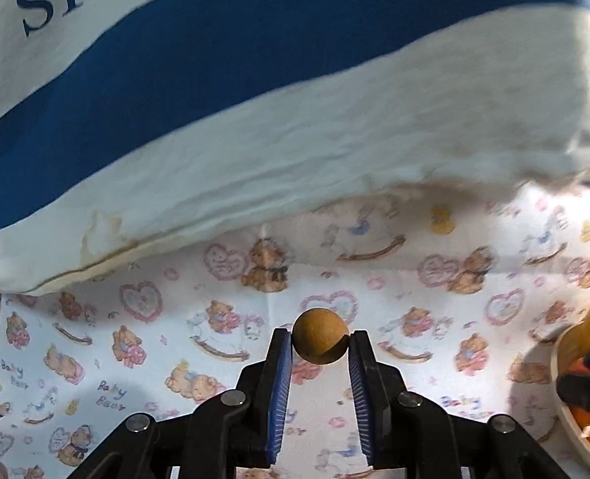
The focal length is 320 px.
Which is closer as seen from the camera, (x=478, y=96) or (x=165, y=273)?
(x=478, y=96)

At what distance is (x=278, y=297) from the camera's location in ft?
0.633

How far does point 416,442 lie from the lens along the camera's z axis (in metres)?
0.058

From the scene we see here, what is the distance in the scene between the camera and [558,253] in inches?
6.56

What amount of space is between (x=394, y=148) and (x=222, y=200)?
6.1 cm

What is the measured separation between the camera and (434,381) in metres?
0.193

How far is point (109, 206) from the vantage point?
11.4 centimetres

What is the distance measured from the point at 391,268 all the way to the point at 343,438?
0.109 m

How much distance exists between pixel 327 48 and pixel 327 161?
0.129 ft

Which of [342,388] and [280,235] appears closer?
[280,235]

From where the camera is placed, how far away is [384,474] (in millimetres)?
135

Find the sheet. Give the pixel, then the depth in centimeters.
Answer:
(195, 325), 20.2 centimeters

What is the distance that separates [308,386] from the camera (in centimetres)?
19.8

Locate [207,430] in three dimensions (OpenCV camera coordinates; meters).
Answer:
(-0.022, 0.046, 0.065)

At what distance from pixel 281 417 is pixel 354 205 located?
0.117m

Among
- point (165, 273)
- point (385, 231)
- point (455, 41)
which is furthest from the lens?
point (165, 273)

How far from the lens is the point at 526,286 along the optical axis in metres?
0.181

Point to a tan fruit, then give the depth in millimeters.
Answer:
(321, 337), 114 millimeters

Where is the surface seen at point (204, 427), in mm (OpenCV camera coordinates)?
(-23, 46, 65)
